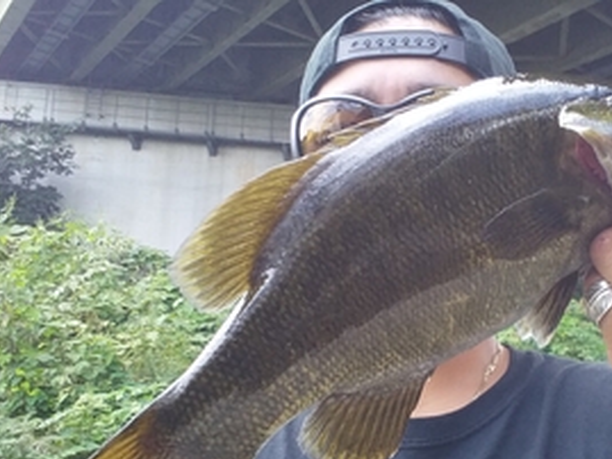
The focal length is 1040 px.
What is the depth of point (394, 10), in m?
0.696
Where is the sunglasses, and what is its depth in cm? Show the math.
Pixel: (337, 119)
Opposite edges: (290, 132), (437, 89)
Size in pixels = sqrt((437 - 290)^2 + (132 - 89)^2) = 153 px
Actual size ≈ 9.5 cm
Depth = focal length * actual size / size in pixels = 1040 * 9.5 / 153 = 64.6 cm
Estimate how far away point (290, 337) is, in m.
0.481
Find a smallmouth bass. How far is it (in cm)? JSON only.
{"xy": [362, 305], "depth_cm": 48.6}
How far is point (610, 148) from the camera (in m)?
0.472
